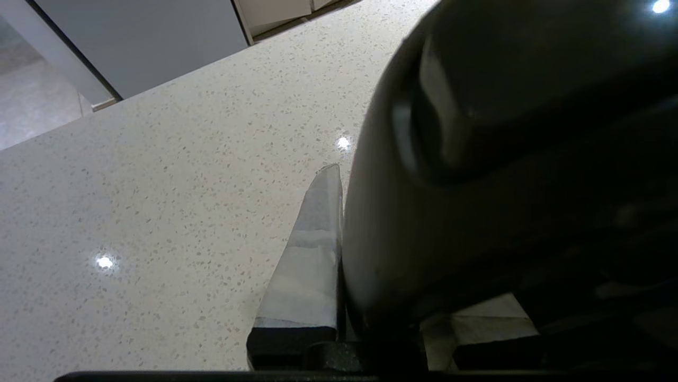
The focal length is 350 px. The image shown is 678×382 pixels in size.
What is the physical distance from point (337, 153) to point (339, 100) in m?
0.069

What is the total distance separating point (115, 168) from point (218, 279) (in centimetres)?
17.3

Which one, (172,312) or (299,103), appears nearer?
(172,312)

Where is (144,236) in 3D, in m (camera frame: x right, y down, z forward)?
(-0.169, 0.037, 0.300)

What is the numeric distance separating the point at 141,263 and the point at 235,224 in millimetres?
84

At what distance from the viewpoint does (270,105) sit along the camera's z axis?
36.4 cm

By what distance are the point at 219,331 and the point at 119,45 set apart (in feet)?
4.350

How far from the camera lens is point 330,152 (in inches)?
12.80

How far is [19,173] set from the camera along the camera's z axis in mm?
353

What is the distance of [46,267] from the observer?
0.965ft

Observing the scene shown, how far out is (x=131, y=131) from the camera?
0.367 m

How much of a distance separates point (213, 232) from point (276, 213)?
57 mm

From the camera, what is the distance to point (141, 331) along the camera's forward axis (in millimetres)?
258

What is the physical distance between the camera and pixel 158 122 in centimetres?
36.9

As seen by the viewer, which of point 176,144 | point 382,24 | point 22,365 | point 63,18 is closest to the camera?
point 22,365

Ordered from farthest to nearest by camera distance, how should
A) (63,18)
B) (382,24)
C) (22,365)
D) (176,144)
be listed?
(63,18), (382,24), (176,144), (22,365)

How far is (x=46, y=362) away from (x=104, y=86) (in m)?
1.322

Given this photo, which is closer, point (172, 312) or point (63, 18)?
point (172, 312)

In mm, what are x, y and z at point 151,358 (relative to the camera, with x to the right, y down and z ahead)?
(-136, 120, 248)

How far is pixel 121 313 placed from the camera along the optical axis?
26.7 centimetres

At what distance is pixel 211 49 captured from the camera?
139.8 cm

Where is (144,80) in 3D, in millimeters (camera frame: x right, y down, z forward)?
(-754, -441, 1333)

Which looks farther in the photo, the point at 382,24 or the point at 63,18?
the point at 63,18
